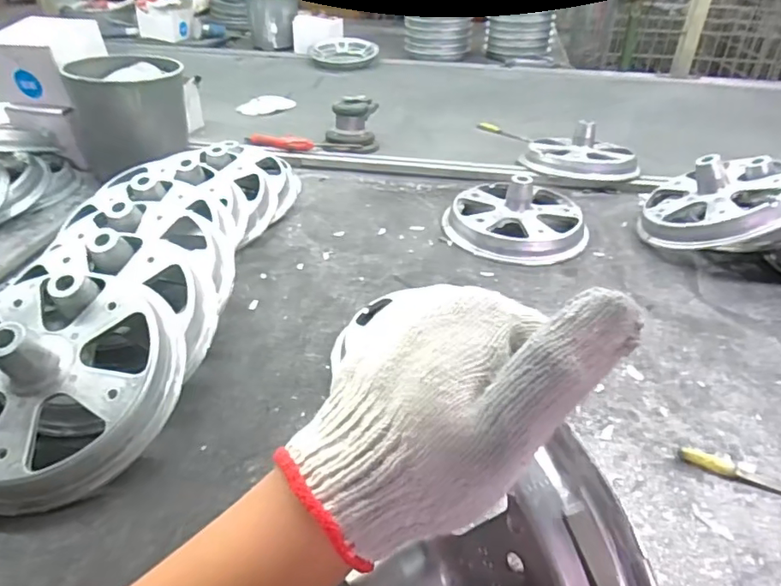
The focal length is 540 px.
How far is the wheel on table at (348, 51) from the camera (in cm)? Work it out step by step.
Endpoints: (308, 53), (379, 53)
Real size: about 21.3 cm
Size in pixels = 379 - 308 = 71 px
Distance from the camera = focal length * real size / size in pixels = 540 * 21.3 / 71 = 162.0 cm
